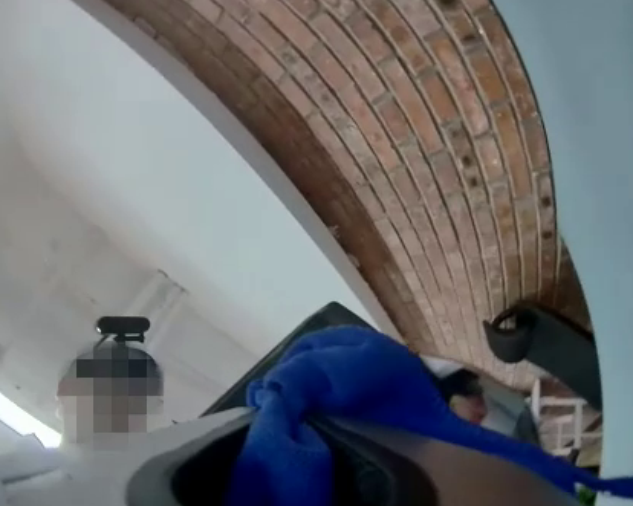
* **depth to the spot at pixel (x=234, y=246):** 91.0 centimetres
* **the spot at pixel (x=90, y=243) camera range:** 136.2 centimetres
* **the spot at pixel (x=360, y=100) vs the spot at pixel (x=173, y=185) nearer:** the spot at pixel (x=360, y=100)
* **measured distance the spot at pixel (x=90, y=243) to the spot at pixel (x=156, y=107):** 157.2 centimetres
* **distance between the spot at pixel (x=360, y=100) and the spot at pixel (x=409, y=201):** 30.7 centimetres
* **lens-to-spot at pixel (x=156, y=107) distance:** 55.0 centimetres
